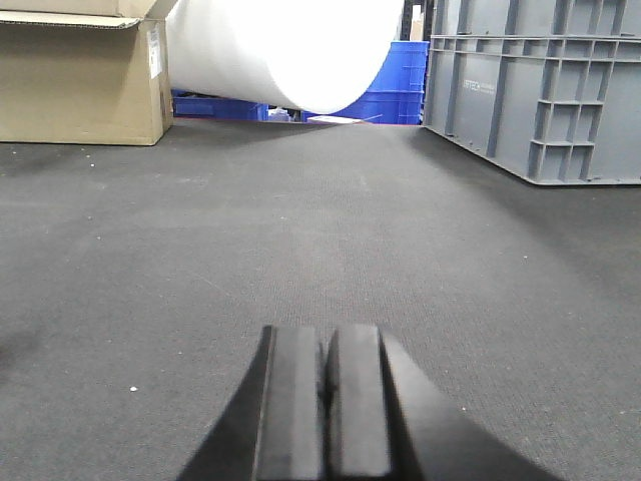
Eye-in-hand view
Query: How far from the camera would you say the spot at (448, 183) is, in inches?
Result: 31.9 inches
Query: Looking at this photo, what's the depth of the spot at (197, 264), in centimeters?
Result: 51.2 centimeters
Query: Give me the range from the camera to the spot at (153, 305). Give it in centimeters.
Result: 43.4 centimeters
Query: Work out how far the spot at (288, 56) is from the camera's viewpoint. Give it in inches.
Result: 42.4 inches
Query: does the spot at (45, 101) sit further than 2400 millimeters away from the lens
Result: No
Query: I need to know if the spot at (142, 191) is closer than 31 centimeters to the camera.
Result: No
